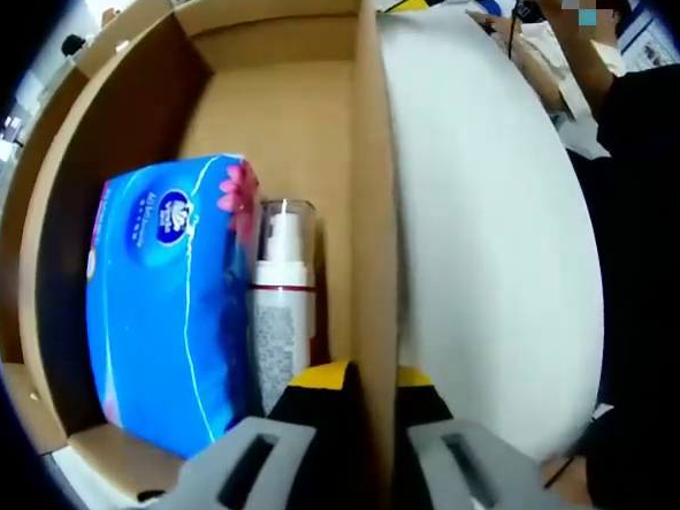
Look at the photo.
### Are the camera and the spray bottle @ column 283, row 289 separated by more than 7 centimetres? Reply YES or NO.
YES

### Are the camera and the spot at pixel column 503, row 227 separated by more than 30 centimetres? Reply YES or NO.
NO

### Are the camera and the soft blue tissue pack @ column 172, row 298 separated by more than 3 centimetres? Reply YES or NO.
YES

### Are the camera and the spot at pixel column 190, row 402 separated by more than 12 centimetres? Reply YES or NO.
NO

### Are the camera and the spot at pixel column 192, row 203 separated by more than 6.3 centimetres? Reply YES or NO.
YES

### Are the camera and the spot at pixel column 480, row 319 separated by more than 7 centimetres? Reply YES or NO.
YES

